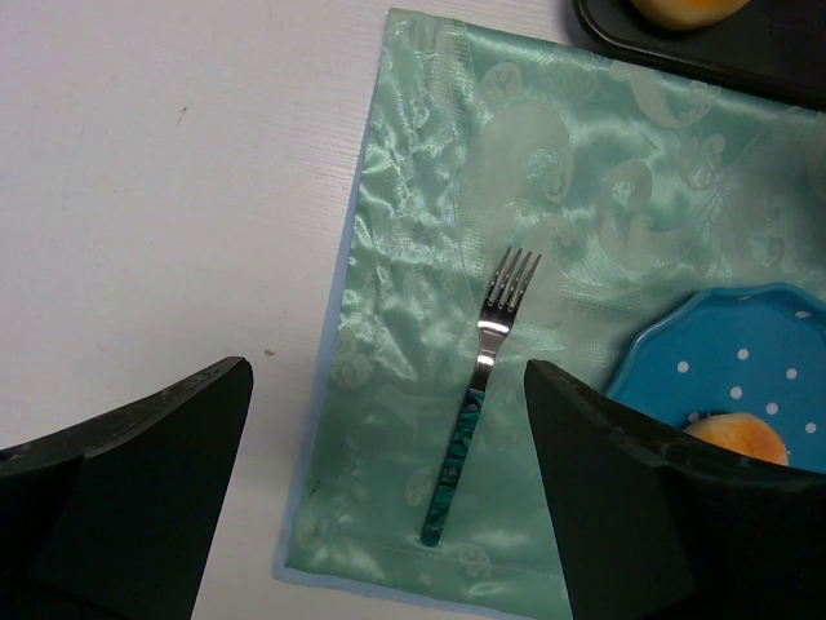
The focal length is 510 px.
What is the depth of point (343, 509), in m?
0.352
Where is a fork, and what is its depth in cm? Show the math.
Pixel: (509, 284)
Edge pixels: (421, 534), (522, 250)
Size in the image = √((522 − 421)² + (534 − 250)²) = 301 px
Physical size ≈ 20.8 cm
Depth = focal length × physical size ÷ size in the image = 510 × 20.8 ÷ 301 = 35.2 cm
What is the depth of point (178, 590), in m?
0.105
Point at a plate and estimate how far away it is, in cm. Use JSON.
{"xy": [741, 349], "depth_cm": 33.9}
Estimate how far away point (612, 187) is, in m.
0.334
